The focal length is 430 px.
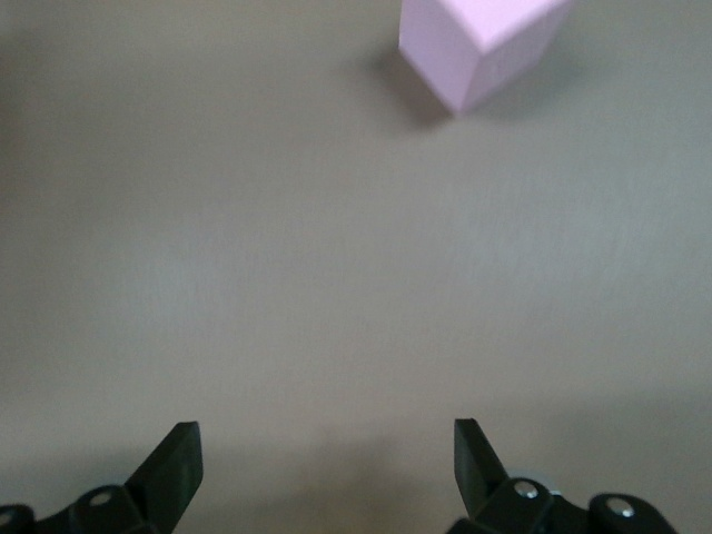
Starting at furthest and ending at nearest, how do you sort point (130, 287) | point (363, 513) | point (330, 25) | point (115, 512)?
point (330, 25)
point (130, 287)
point (363, 513)
point (115, 512)

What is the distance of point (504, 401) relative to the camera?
22.7 centimetres

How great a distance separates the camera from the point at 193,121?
0.863ft

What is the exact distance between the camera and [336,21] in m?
0.272

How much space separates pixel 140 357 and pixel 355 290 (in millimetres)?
125

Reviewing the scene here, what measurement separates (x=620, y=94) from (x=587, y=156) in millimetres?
46

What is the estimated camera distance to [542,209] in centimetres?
24.4

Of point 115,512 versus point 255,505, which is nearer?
point 115,512

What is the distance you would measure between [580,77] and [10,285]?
14.18 inches

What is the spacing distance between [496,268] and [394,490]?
130mm

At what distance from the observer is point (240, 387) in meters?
0.233

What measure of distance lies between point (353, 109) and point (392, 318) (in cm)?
12.8

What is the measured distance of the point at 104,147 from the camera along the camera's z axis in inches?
10.33

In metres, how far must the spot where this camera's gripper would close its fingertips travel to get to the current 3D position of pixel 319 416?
0.068

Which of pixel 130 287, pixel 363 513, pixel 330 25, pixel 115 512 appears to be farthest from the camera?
pixel 330 25

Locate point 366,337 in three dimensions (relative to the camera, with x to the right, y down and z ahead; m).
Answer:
(0.004, 0.038, 0.235)

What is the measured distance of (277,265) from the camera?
245 mm

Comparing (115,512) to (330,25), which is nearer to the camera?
(115,512)

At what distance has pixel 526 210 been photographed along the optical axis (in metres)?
0.245

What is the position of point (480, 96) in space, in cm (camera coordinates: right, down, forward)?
(7.0, -10.0, 24.8)

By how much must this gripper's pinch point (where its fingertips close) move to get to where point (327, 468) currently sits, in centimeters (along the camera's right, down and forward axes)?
(-0.5, 4.5, 6.0)

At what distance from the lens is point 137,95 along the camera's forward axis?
26.8 centimetres

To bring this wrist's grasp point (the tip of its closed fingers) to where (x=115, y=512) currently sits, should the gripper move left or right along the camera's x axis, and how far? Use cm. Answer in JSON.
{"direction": "left", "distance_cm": 4.5}

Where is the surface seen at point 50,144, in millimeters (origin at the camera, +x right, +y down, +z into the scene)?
(-191, -77, 264)

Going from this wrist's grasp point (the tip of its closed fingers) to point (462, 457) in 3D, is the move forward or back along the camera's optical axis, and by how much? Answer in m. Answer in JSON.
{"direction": "back", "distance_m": 0.025}

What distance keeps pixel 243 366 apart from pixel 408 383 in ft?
0.297
